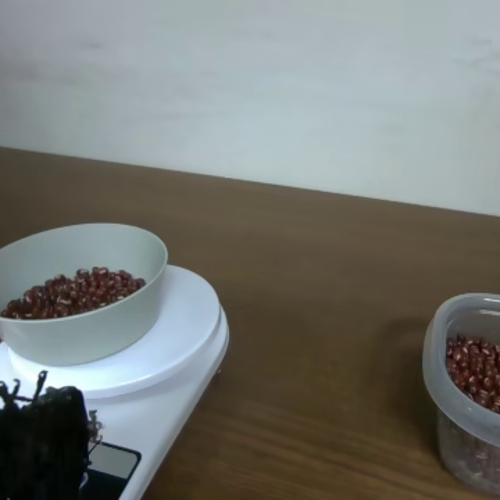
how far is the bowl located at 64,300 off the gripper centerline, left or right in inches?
Something like 6.9 in left.
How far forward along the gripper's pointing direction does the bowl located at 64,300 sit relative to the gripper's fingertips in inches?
Roughly 7.9 in ahead of the tips.
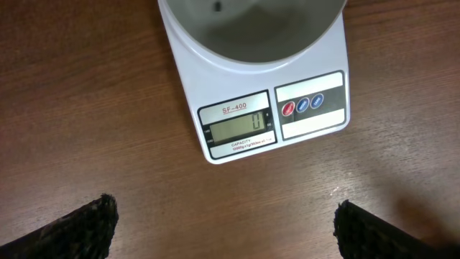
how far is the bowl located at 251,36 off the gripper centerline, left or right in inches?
Something like 0.7 in right.
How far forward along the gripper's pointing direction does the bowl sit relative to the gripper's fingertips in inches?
Roughly 4.9 in ahead of the tips.
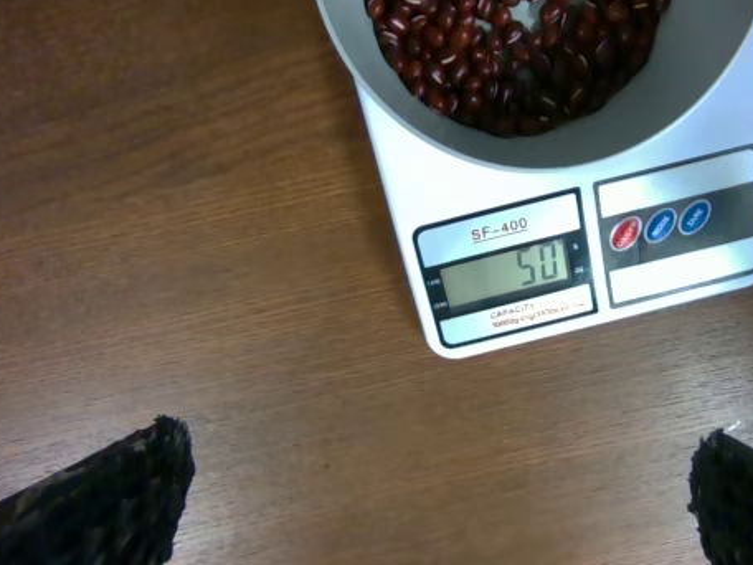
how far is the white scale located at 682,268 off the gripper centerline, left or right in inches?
Something like 3.8 in right.
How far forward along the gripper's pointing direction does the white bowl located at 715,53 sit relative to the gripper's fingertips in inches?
Roughly 3.6 in ahead of the tips.
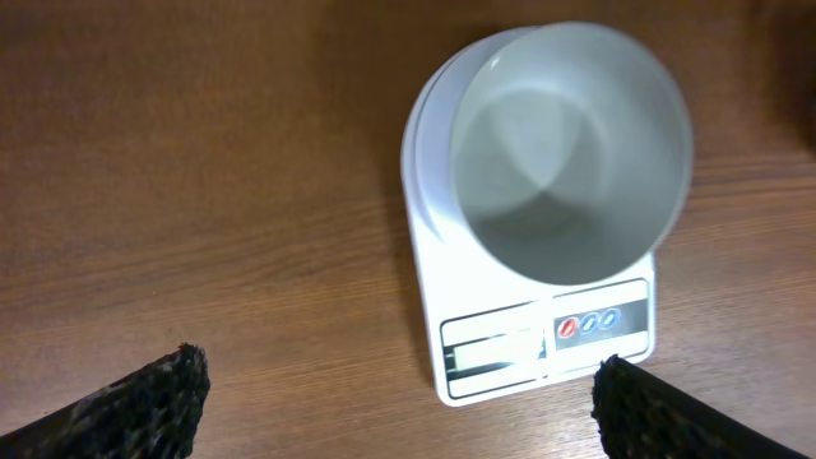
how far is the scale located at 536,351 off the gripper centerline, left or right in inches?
Something like 3.3 in right.
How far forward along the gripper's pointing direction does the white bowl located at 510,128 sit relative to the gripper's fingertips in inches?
Roughly 6.3 in ahead of the tips.
